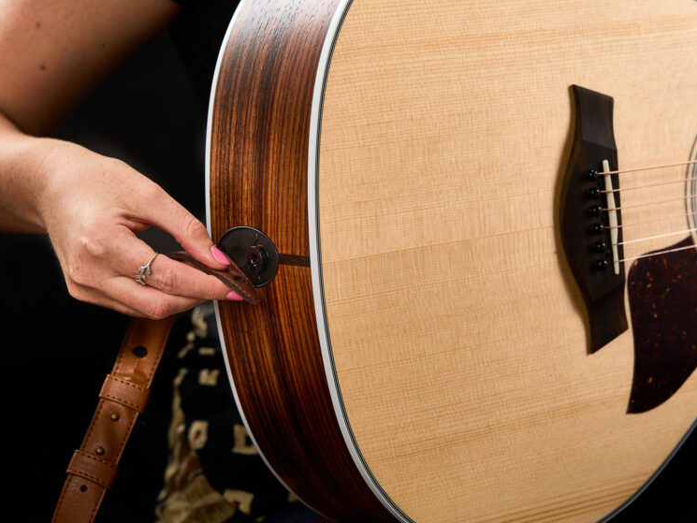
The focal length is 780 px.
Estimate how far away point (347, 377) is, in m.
0.436
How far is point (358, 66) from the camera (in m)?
0.437
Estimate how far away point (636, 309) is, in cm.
52.3
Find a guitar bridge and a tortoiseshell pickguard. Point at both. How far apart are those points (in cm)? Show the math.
Guitar bridge: pixel (594, 217), depth ≈ 49.6 cm
Tortoiseshell pickguard: pixel (694, 319), depth ≈ 55.0 cm
Offset across the image ≈ 11.2 cm
Depth offset = 55.0 − 49.6 = 5.4 cm
Distance = √(offset across the image² + depth offset²) = √(11.2² + 5.4²) = 12.4 cm
